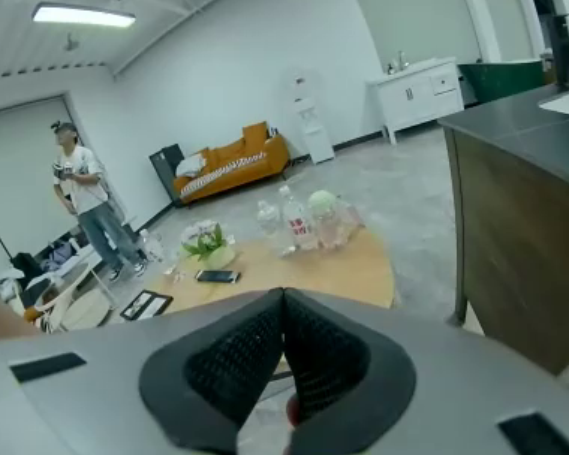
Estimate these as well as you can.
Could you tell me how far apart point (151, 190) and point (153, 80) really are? 1.96 metres
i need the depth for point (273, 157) 2.88 metres
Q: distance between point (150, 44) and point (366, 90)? 3.41 metres
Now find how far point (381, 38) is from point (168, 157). 3.75 metres
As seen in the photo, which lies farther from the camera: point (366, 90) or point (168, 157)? point (168, 157)
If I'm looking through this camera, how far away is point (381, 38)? 2.17 metres
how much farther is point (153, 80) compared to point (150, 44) 0.46 metres
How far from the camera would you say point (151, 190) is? 3.75 metres
